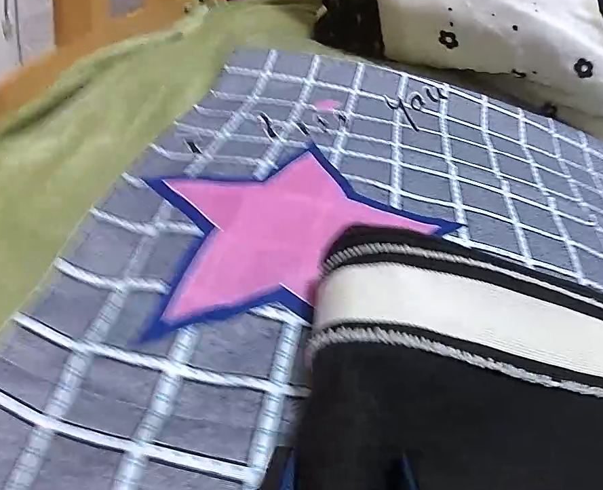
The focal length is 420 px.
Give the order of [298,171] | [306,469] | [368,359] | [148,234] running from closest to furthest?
[306,469] < [368,359] < [148,234] < [298,171]

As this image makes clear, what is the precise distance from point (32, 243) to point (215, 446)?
16.2 cm

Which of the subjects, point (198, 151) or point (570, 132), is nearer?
point (198, 151)

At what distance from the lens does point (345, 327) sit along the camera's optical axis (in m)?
0.142

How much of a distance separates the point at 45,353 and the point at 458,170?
29.1cm

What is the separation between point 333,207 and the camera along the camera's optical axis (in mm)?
242

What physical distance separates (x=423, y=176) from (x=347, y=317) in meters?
0.175

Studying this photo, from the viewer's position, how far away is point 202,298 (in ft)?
0.598

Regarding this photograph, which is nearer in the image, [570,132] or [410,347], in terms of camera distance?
[410,347]

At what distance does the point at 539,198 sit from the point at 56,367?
1.098 feet

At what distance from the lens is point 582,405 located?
12.7 cm

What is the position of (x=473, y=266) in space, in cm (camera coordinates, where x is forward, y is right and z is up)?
(16.2, 7.0, -0.7)

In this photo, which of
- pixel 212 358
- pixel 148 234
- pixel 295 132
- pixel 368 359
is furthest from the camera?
pixel 295 132

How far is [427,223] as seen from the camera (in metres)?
0.243

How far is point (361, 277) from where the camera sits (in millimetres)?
157

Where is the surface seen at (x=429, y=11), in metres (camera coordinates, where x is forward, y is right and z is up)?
(0.441, 0.140, 0.298)

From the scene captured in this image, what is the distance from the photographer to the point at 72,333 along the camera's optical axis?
159 mm

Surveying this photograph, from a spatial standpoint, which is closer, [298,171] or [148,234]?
[148,234]

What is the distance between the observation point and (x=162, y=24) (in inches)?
23.86

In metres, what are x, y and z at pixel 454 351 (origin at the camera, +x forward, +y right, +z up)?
(0.135, 0.053, -0.036)

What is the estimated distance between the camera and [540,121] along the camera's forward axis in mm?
389

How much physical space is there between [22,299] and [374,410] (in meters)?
0.171

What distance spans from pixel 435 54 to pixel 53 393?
0.533 m
